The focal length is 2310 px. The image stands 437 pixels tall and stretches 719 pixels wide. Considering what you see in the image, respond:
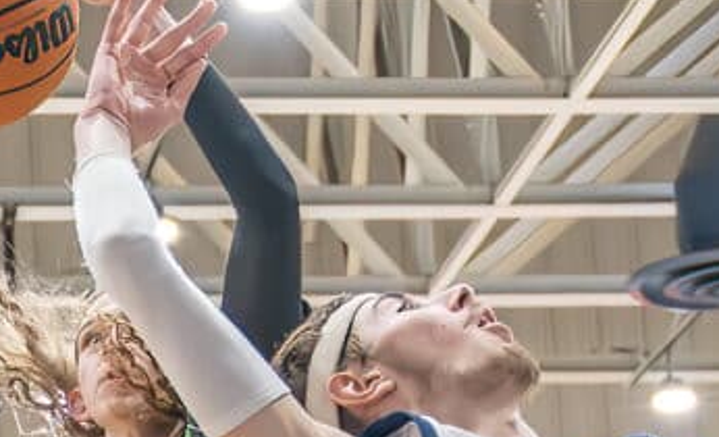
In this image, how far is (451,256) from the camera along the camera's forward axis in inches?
514

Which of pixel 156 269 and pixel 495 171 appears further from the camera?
pixel 495 171

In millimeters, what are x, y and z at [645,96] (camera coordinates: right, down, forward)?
(1339, -569, 10859)

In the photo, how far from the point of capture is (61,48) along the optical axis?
461cm

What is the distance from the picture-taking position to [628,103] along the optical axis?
10.9m

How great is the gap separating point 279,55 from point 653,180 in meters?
3.03

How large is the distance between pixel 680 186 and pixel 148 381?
25.7 feet

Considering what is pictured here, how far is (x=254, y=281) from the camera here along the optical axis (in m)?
3.49

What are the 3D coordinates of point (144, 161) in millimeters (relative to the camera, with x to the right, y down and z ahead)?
(-1131, -300, 12140)

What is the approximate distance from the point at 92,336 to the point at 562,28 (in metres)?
7.19

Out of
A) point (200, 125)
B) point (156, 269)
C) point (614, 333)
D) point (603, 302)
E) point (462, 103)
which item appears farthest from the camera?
point (614, 333)

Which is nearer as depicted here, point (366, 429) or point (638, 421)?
point (366, 429)

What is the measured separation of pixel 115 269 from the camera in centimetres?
276

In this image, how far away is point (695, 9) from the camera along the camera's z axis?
11228 mm

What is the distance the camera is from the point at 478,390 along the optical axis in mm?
3179

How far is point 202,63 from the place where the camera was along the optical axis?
3218mm

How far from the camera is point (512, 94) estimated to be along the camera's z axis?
35.1ft

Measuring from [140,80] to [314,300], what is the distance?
1069cm

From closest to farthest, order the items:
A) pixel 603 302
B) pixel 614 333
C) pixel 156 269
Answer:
1. pixel 156 269
2. pixel 603 302
3. pixel 614 333

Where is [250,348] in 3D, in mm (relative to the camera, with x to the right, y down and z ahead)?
(-132, 157, 2786)

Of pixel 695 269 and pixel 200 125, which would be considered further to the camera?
pixel 695 269

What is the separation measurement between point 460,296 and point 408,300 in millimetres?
99

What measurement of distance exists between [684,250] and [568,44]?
1244mm
